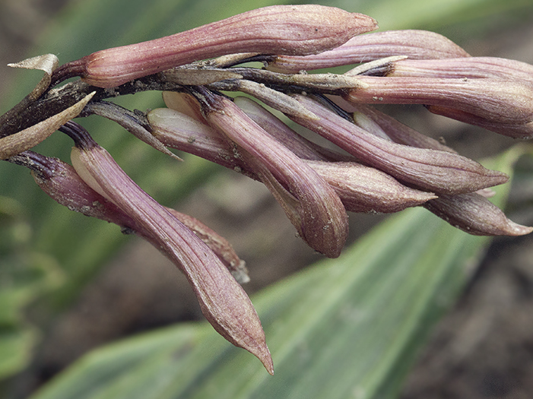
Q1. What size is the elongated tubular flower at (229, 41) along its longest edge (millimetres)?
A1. 30 mm or so.

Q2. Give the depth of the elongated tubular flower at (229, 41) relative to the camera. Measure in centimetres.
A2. That's 10.9 cm.

